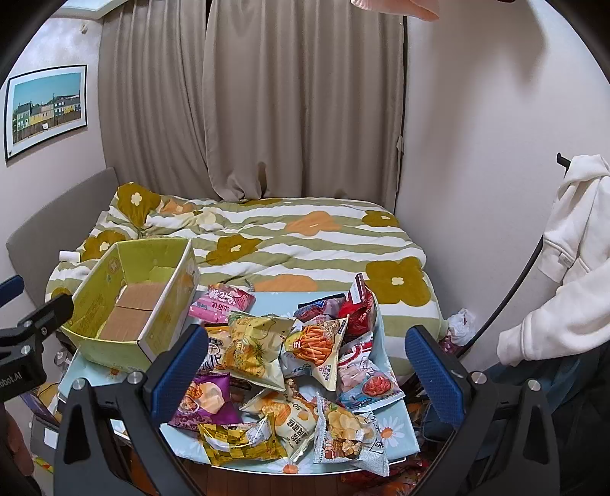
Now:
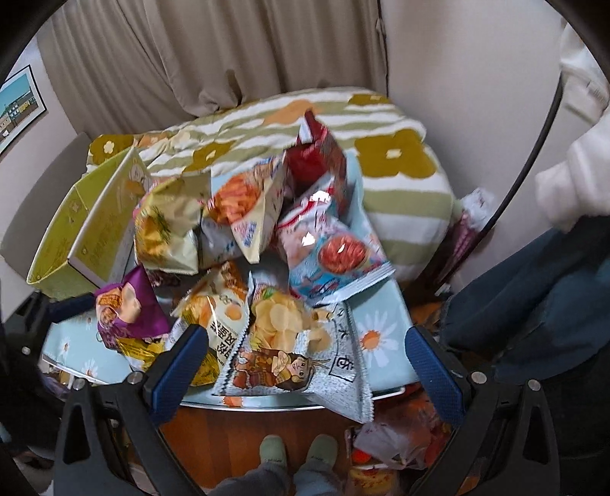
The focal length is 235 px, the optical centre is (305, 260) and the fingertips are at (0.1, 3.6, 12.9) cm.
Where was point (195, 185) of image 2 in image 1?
[281, 325]
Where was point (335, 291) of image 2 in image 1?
[367, 405]
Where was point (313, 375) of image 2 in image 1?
[361, 451]
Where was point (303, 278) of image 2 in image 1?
[350, 397]
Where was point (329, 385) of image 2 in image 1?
[369, 456]
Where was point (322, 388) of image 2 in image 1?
[366, 457]
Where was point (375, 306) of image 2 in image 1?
[390, 414]
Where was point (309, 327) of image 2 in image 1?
[362, 427]
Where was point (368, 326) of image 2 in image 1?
[384, 425]
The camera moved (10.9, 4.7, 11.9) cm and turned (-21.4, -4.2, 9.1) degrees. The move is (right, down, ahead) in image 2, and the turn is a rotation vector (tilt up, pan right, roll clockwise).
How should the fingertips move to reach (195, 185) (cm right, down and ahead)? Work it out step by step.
Same point in image 1: (281, 325)
Lens distortion: too large to triangulate
Depth by eye ≈ 21.2 cm
Right of the camera ≈ -11.3 cm
Down from the camera ≈ -7.7 cm
Offset = (right, down, depth) − fingertips = (-11.3, -7.7, 21.2) − (0.1, 3.6, 12.9) = (-11.4, -11.3, 8.3) cm
Between the fingers? no
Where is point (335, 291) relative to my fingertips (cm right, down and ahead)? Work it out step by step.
Same point in image 1: (367, 405)
Lens distortion: too large to triangulate
Depth by eye ≈ 21.0 cm
Right of the camera = (x − centre x) × depth / focal length = (335 − 305) × 21.0 / 235 = 2.7 cm
Down from the camera = (y − centre y) × depth / focal length = (291 − 260) × 21.0 / 235 = 2.8 cm
Offset = (right, down, depth) − fingertips = (2.7, 2.8, 21.0) − (0.1, 3.6, 12.9) = (2.6, -0.8, 8.1) cm
Between the fingers? no
